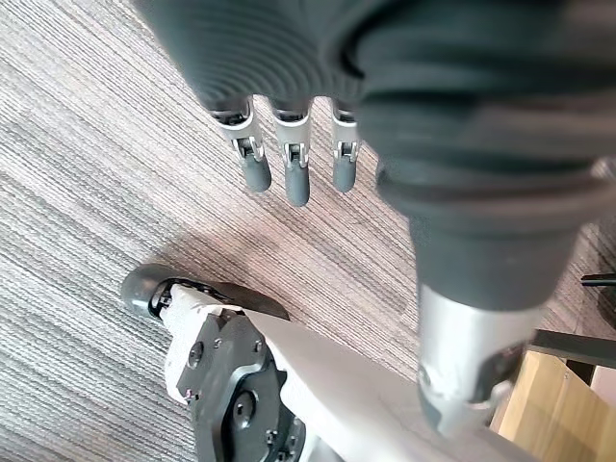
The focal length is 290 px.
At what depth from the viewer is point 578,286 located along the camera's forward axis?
64.1 cm

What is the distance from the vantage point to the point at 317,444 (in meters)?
0.08

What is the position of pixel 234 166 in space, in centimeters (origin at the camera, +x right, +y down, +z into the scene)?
(-12.6, -11.0, 44.3)

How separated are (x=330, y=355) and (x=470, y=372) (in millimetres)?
54

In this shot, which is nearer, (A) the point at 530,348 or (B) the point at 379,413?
(B) the point at 379,413

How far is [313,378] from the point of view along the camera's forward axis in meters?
0.09

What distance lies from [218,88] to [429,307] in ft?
0.27

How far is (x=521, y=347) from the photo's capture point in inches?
2.37

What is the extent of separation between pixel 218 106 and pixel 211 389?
0.11 m

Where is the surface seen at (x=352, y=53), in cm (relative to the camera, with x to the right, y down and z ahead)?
(0.7, -3.5, 5.4)

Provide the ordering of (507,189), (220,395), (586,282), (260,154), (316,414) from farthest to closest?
(586,282), (260,154), (220,395), (316,414), (507,189)

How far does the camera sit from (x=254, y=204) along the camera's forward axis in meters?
0.45

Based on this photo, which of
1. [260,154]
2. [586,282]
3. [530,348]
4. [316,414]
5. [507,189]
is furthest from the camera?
[586,282]

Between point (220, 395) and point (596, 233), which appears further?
point (596, 233)

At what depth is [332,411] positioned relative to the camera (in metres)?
0.07

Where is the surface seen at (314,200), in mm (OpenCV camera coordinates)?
(-4, -63, 478)

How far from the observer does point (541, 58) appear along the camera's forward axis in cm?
3.7

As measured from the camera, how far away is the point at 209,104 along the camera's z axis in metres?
0.10

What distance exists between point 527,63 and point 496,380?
6.0cm

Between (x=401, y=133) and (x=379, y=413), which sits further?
(x=379, y=413)

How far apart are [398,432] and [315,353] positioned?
0.129 ft

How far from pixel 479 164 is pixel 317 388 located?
0.07m

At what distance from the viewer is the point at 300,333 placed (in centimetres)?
12.2
